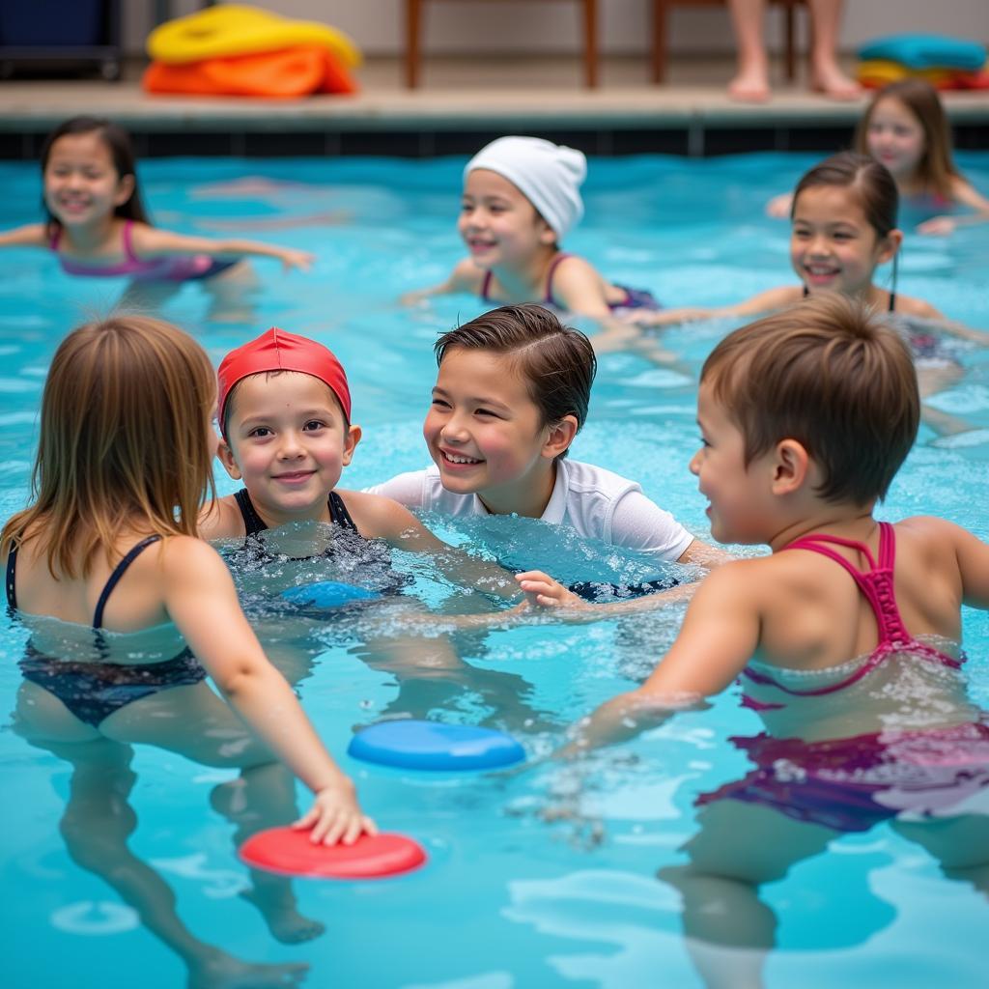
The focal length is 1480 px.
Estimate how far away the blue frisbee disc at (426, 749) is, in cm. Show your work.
Edges: (349, 742), (525, 752)
True size ~ 33.6 cm
Size in the image = sqrt((525 - 349)**2 + (752 - 742)**2) = 176 px
Depth = focal length * true size / size in the image = 1480 * 33.6 / 176 = 282.5 cm
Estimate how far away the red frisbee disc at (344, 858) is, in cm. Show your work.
Edges: (239, 850), (426, 859)
True size ~ 31.1 cm
Size in the image = sqrt((426 - 239)**2 + (859 - 850)**2) = 187 px
Depth = focal length * true size / size in the image = 1480 * 31.1 / 187 = 246.1 cm
